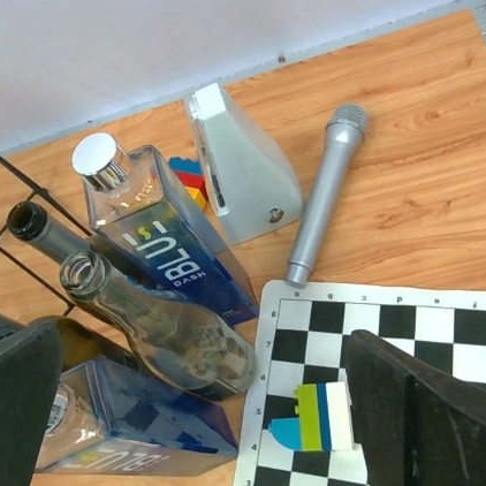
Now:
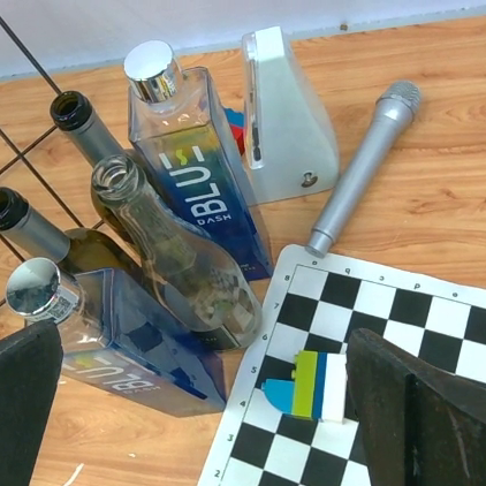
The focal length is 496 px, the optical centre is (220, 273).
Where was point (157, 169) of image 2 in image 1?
[124, 248]
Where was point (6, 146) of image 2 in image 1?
out of view
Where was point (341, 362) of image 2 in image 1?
[341, 387]
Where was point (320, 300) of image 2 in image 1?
[309, 330]
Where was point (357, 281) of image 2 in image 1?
[341, 305]
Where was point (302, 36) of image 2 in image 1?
[243, 75]
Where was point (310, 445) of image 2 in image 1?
[327, 476]
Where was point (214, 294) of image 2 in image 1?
[202, 351]
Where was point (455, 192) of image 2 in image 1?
[417, 201]
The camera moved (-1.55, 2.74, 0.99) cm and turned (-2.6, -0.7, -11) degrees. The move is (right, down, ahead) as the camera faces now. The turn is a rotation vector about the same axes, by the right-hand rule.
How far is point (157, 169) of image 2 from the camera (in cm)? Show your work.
Same point in image 1: (124, 248)
Lens distortion: small
Corrected for the turn = (124, 248) rotated by (2.6, 0.7, 11) degrees = (139, 208)
Shift in y = 208 - 169 = 39 px
Pixels from centre = 208 - 273 = -65 px
Depth = (focal length · move down - pixels from centre · move ahead) / shift = (496 · 2.74 - (-65) · 0.99) / 39 = (1359.04 - (-64.35)) / 39 = 1423.39 / 39 = 36.5 cm
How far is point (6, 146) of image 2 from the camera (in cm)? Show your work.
Same point in image 1: out of view, so can't triangulate
Estimated depth ≈ 76.1 cm
